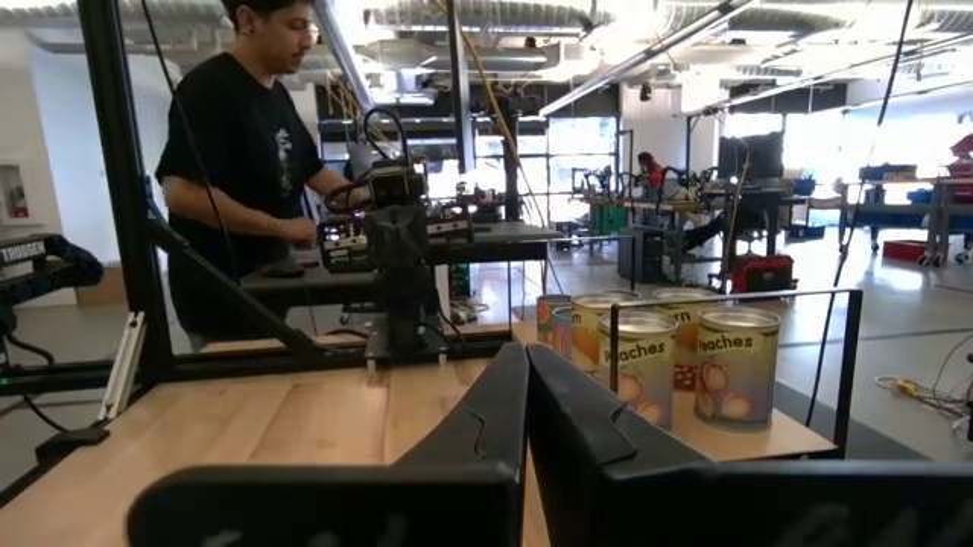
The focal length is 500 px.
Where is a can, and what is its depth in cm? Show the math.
Pixel: (738, 328)
Edge pixels: (730, 426), (741, 308)
Size in pixels = sqrt((741 - 730)^2 + (426 - 308)^2) = 119 px
Actual size ≈ 10.9 cm
Distance from the camera = focal length * actual size / size in pixels = 500 * 10.9 / 119 = 45.8 cm
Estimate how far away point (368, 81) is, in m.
4.936
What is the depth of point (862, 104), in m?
5.023
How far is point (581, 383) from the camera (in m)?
0.084
